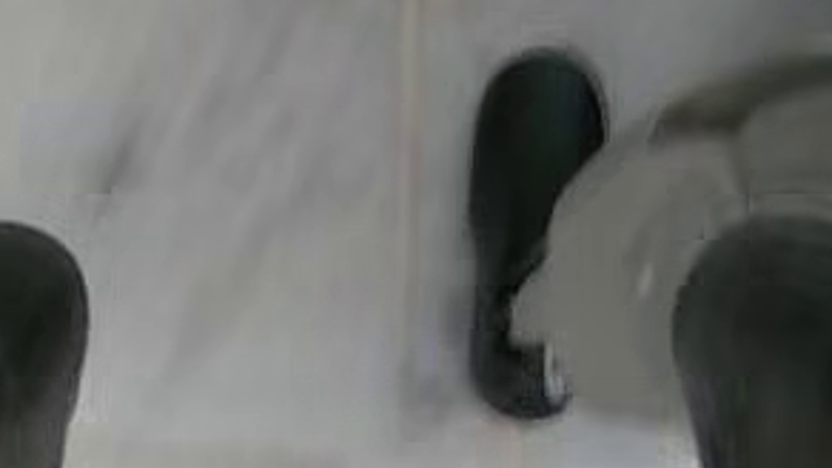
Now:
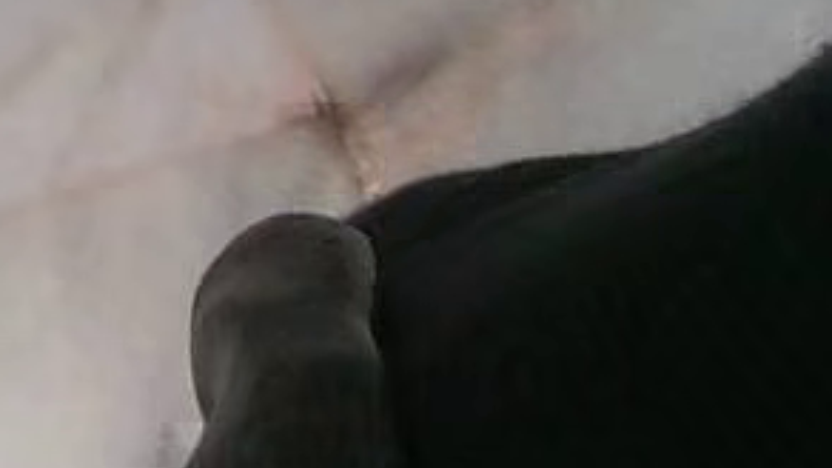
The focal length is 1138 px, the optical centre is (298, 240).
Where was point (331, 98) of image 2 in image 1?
out of view
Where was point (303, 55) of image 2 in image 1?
out of view
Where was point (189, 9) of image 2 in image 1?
out of view
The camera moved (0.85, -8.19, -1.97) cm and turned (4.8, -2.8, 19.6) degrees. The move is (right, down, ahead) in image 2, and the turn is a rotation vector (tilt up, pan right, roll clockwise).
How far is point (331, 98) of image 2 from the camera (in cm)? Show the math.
Same point in image 1: out of view, so can't triangulate
Depth by eye ≈ 65.1 cm
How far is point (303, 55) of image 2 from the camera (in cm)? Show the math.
Same point in image 1: out of view, so can't triangulate
Depth by eye ≈ 65.3 cm
